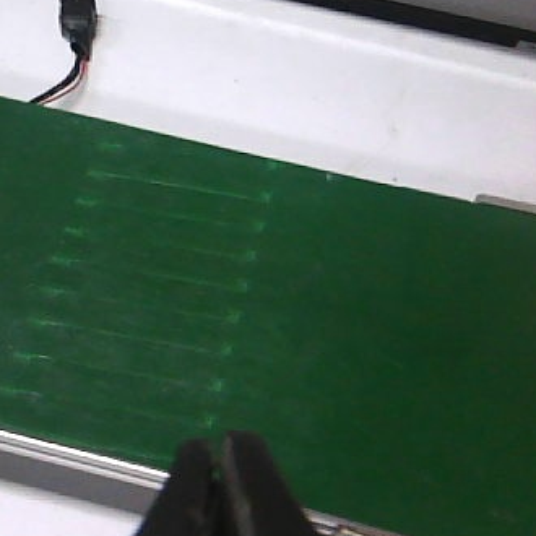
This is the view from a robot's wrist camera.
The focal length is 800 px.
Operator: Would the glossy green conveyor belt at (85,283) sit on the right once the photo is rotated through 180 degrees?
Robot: Yes
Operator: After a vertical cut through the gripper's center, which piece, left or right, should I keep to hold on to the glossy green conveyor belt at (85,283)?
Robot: Left
